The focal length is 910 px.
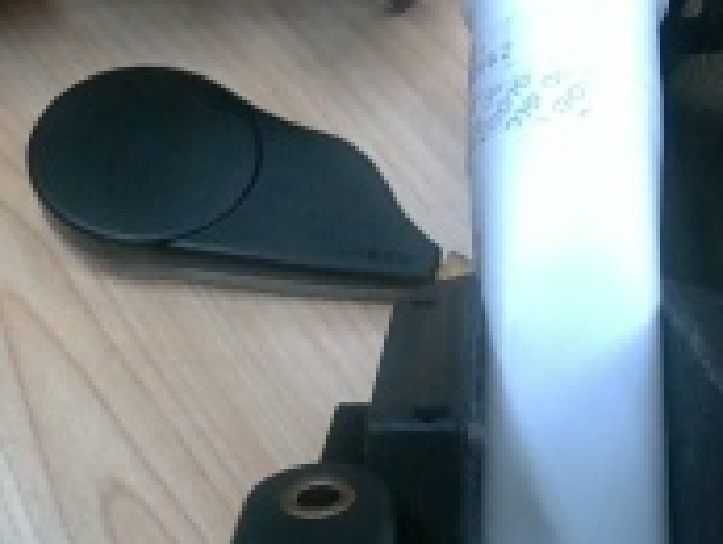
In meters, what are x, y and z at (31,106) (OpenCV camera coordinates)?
(-0.077, -0.039, 0.227)

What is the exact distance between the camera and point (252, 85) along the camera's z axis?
0.766ft

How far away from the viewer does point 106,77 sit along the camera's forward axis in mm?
209

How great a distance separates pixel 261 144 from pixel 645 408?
13.0 centimetres

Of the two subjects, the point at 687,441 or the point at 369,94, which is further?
the point at 369,94

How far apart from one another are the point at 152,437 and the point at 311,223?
0.177 feet

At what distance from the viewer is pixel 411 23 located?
24.8 cm

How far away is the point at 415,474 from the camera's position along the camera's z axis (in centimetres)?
7.6

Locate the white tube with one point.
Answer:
[566, 236]

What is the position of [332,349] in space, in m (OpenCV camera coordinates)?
(-0.006, 0.017, 0.195)

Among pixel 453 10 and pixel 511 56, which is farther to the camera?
pixel 453 10

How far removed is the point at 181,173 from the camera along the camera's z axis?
0.198 metres

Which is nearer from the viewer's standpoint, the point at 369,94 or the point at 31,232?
the point at 31,232

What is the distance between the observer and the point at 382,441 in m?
0.076

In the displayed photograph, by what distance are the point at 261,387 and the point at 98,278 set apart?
0.044m

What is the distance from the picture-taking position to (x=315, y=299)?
0.661 feet

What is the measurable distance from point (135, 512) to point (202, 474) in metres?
0.014

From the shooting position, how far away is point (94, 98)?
0.206 metres
